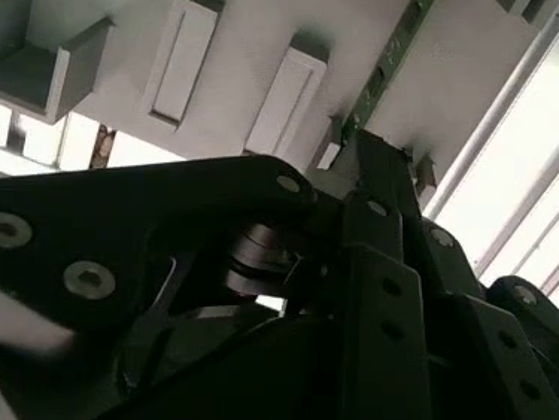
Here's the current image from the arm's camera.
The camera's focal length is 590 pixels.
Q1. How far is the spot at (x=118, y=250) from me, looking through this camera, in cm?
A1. Its depth is about 8.2 cm.

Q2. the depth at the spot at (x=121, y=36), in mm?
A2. Roughly 254 mm from the viewpoint.

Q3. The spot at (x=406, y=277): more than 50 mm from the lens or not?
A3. Yes

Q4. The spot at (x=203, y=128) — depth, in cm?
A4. Estimated at 27.2 cm.

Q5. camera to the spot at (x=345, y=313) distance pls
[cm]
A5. Estimated at 8.6 cm.

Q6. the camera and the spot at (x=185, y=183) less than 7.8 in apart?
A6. Yes

